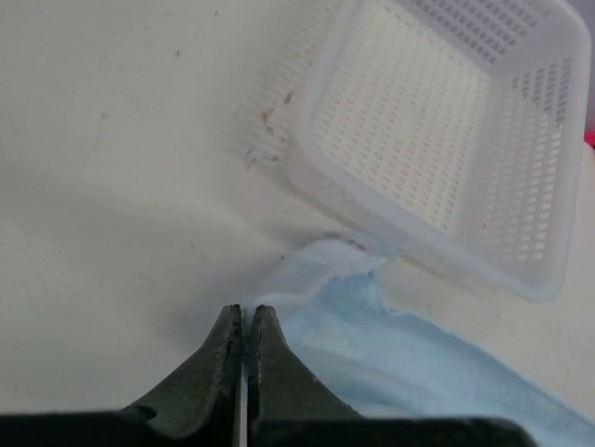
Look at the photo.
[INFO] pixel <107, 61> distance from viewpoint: 37.5cm
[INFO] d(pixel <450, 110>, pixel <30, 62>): 41.7cm
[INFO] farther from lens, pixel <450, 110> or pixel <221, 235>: Pixel <450, 110>
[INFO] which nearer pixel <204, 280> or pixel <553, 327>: Pixel <204, 280>
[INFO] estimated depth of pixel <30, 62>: 34.8cm
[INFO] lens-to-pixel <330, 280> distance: 39.0cm
